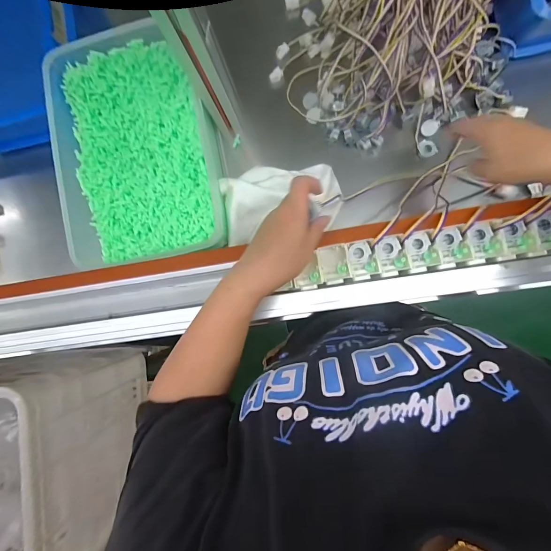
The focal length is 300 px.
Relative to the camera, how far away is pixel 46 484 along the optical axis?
17.75 inches

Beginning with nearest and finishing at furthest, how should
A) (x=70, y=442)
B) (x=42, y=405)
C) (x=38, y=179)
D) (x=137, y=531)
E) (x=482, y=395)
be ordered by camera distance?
(x=137, y=531), (x=482, y=395), (x=42, y=405), (x=70, y=442), (x=38, y=179)

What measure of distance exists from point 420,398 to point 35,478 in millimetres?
545

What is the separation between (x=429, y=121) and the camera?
48.9cm

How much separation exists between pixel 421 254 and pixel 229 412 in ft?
0.929

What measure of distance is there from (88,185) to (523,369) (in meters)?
0.611

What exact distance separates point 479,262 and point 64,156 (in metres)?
0.634

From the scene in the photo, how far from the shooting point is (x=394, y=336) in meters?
0.293

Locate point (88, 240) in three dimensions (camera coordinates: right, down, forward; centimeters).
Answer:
(-30.9, -5.9, 49.7)

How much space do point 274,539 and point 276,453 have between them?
0.048 m

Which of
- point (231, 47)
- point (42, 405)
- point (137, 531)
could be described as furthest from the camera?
point (231, 47)

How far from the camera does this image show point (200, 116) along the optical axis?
0.456 metres

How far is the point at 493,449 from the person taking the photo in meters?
0.179

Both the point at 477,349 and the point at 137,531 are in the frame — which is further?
the point at 477,349

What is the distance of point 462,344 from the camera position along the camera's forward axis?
0.801 ft

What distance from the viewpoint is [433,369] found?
23.2cm

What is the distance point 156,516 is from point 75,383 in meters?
0.442

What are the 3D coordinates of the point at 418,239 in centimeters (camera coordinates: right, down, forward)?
(17.3, -4.3, 36.2)

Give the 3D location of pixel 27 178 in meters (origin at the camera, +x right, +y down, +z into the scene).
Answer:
(-0.586, -0.229, 0.710)

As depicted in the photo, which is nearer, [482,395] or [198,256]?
[482,395]

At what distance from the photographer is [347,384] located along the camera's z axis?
0.797 feet

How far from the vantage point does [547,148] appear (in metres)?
0.282

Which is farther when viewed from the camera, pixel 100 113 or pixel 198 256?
pixel 198 256
